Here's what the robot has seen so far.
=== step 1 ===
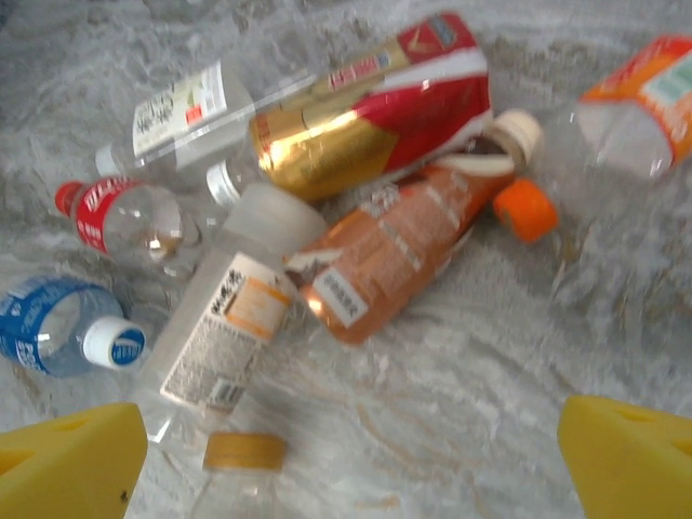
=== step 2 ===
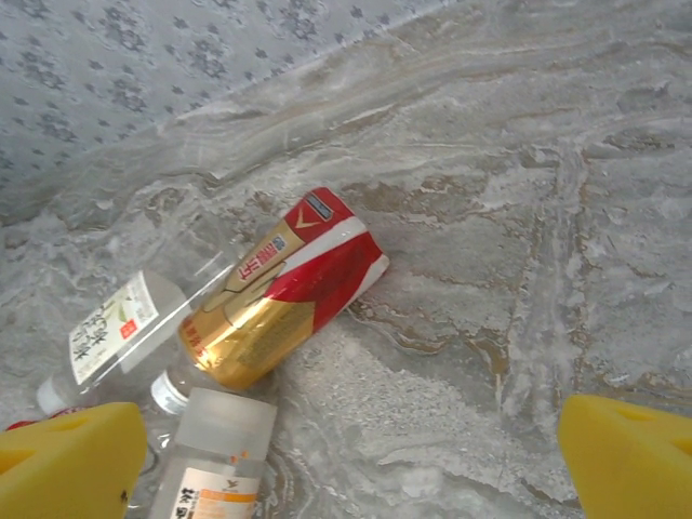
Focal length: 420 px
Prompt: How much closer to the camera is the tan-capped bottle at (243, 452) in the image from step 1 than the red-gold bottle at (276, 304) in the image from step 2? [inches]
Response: 1.9

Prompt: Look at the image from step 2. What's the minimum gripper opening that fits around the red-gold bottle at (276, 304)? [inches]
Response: 2.5

